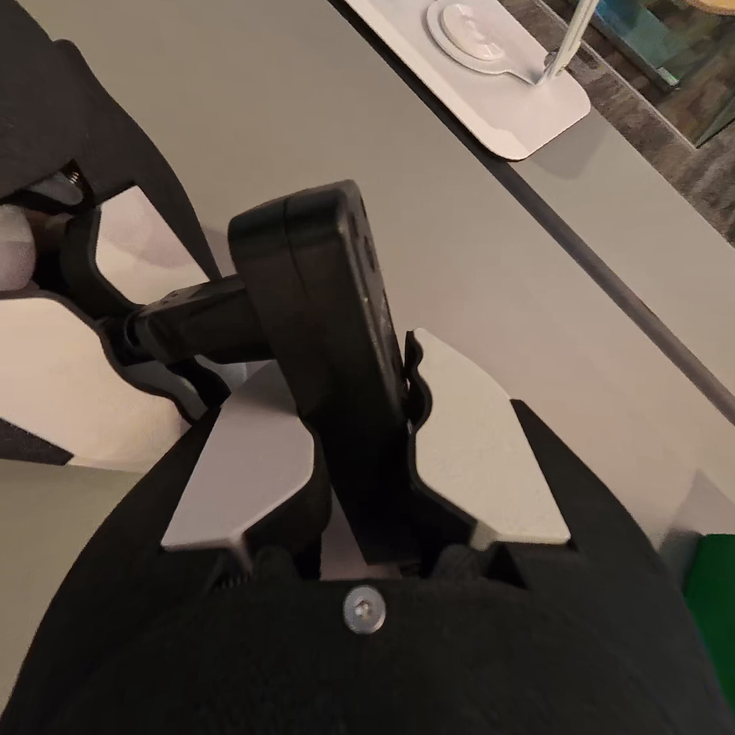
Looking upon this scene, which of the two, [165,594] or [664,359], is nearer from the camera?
[165,594]

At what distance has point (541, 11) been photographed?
6.213ft

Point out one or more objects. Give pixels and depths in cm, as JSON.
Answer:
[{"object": "grey table", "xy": [265, 68], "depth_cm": 23.5}]

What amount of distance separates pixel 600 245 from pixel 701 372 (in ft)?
0.393

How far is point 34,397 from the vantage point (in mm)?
85

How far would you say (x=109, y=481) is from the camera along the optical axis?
0.480ft

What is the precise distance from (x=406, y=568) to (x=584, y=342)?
7.84 inches

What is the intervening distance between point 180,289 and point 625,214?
352mm

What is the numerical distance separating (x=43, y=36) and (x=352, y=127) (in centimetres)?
19.5

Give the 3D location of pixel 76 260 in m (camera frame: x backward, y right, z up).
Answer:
(-0.095, -0.077, 0.029)

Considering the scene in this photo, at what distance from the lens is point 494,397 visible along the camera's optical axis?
0.316 feet

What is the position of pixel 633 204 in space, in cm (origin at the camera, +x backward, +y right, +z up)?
(-30.9, 23.3, 14.3)

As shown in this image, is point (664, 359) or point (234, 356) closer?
point (234, 356)

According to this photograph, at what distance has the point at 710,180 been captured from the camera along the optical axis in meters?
1.826

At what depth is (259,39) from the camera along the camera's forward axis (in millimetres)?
241

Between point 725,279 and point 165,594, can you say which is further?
point 725,279

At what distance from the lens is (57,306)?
8.7 centimetres

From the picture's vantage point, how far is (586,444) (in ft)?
0.714
